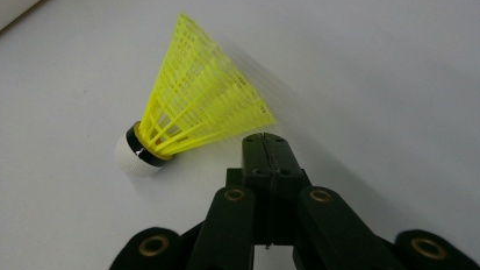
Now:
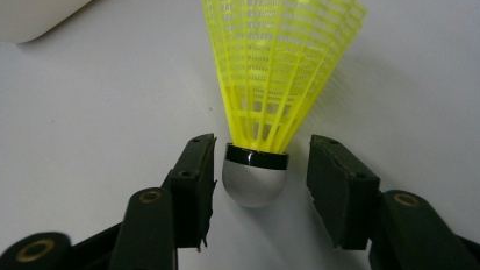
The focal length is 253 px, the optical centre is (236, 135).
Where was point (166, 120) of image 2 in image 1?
[53, 105]
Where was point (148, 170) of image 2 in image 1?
[36, 141]
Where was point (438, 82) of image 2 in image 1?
[226, 51]
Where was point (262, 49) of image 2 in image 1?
moved
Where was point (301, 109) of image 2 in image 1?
moved
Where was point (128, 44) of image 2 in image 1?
[31, 56]
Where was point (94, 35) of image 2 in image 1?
[6, 53]
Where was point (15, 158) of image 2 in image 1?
out of view
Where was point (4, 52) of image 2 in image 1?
out of view
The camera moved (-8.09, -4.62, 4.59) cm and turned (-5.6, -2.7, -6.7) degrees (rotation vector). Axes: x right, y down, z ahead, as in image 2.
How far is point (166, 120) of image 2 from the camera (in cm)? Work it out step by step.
In image 1: (53, 105)
Lens distortion: small
Without the rotation = (53, 105) rotated by (5.6, 2.7, 6.7) degrees = (73, 61)
Disparity in x = 73 - 166 = -93 px
Pixels from centre = 73 - 236 = -163 px
Depth = (focal length * move right - pixels from centre * move ahead) / disparity = (253 * (-8.09) - (-163) * 4.59) / (-93) = (-2046.77 - (-748.17)) / (-93) = -1298.6 / (-93) = 14.0 cm
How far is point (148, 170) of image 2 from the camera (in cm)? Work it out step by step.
In image 1: (36, 141)
Lens distortion: small
Without the rotation = (36, 141) rotated by (5.6, 2.7, 6.7) degrees = (55, 94)
Disparity in x = 55 - 148 = -93 px
Pixels from centre = 55 - 236 = -181 px
Depth = (focal length * move right - pixels from centre * move ahead) / disparity = (253 * (-8.09) - (-181) * 4.59) / (-93) = (-2046.77 - (-830.79)) / (-93) = -1215.98 / (-93) = 13.1 cm
